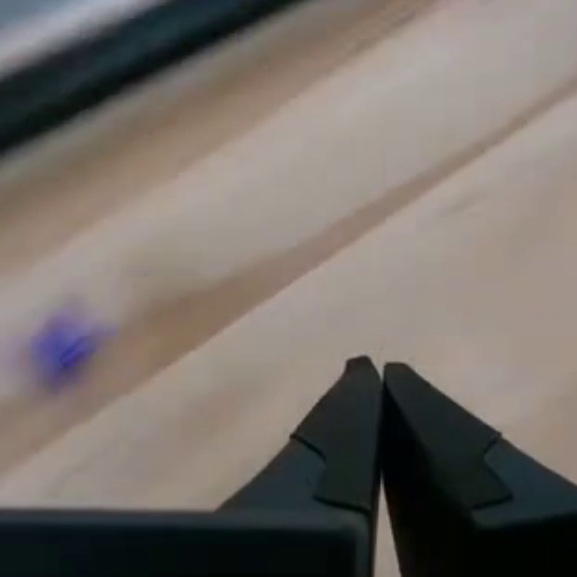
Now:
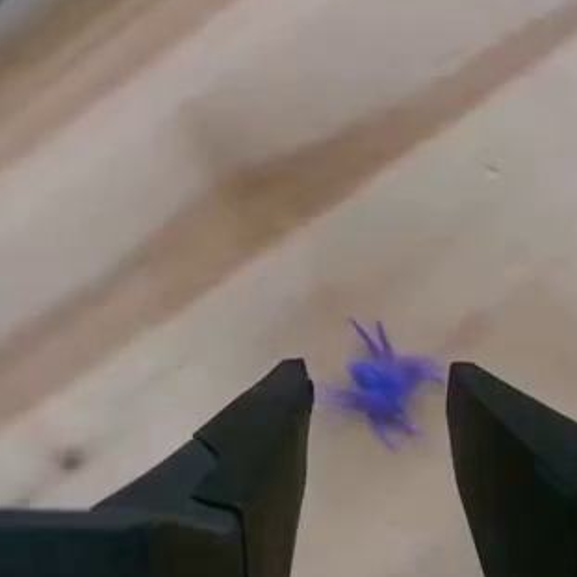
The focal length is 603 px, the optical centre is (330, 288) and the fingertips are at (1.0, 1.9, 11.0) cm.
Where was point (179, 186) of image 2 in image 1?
[117, 310]
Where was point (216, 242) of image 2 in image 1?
[135, 357]
